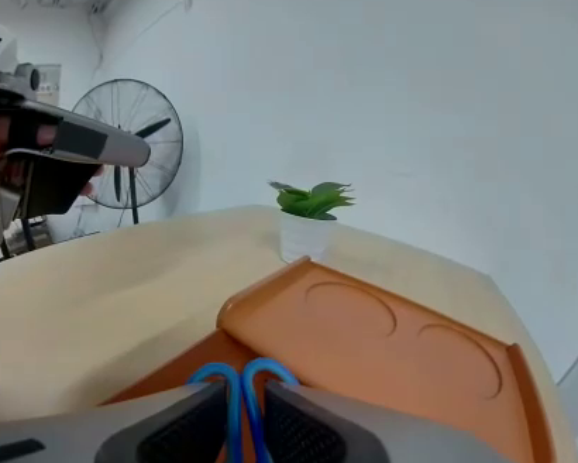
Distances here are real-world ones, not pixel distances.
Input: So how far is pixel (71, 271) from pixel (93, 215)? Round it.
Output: approx 258 cm
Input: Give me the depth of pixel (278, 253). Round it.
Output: It's about 46 cm away.
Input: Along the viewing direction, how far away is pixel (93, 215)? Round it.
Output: 195 cm from the camera.
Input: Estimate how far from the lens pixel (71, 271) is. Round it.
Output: About 25 cm.
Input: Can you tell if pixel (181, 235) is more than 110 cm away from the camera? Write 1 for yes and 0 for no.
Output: 0
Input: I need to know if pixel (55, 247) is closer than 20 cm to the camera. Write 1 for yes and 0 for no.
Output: 0
